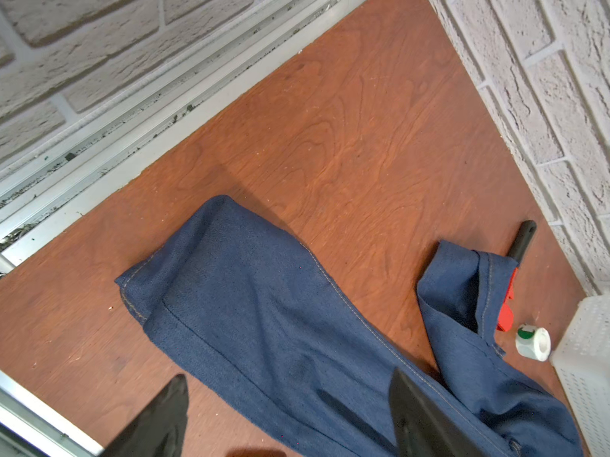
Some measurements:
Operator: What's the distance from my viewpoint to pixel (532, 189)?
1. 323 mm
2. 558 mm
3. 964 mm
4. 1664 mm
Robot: 2.
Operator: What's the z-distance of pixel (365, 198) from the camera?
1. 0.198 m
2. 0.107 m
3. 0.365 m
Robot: 3.
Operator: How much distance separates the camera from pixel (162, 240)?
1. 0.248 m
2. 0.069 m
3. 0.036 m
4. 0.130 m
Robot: 1.
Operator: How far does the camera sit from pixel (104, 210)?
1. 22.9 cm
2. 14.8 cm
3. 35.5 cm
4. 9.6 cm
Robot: 1.
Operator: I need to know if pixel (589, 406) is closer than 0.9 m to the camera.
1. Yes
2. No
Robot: 1.
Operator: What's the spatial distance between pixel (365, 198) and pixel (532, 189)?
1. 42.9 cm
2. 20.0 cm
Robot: 1.
